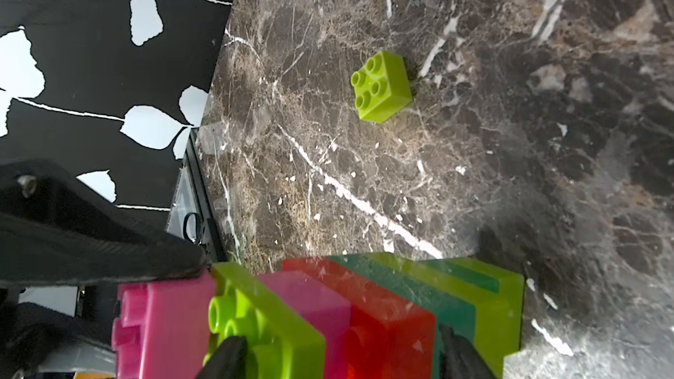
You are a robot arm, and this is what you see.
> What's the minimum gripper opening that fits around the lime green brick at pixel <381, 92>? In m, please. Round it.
Edge to edge, the lime green brick at pixel <381, 92> spans 0.04m.
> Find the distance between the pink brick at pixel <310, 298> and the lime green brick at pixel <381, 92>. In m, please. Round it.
Measured point to point, the pink brick at pixel <310, 298> and the lime green brick at pixel <381, 92> are 0.14m apart.
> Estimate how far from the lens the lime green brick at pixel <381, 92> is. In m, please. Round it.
The camera is separated from the lime green brick at pixel <381, 92> by 0.23m.
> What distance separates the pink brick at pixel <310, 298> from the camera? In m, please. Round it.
Relative to the camera, the pink brick at pixel <310, 298> sits at a depth of 0.12m.
